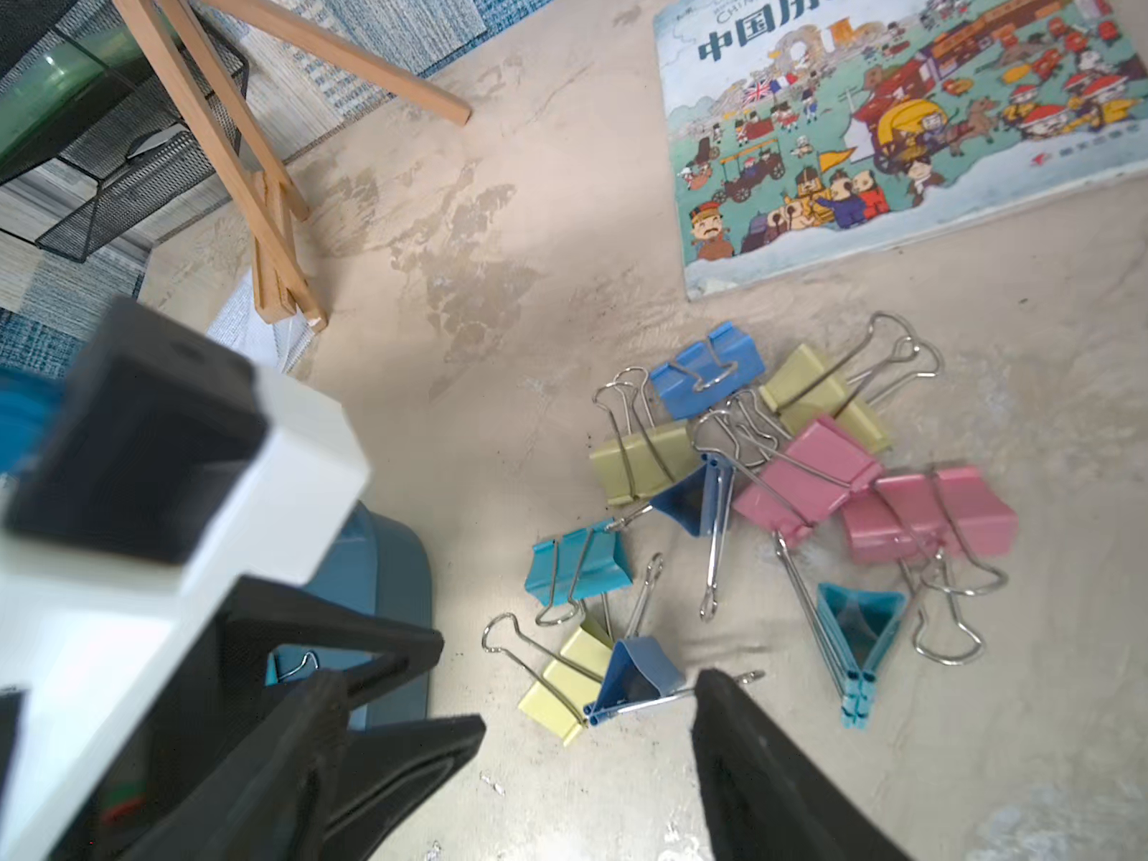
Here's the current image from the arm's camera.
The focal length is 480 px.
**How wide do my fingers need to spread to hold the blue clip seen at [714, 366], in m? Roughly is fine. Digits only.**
0.03

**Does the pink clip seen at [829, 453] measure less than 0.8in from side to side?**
No

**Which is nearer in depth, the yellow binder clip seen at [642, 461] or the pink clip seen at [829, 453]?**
pink clip

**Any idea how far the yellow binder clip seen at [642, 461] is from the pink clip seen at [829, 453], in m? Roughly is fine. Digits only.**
0.08

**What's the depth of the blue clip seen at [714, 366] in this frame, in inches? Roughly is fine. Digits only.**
10

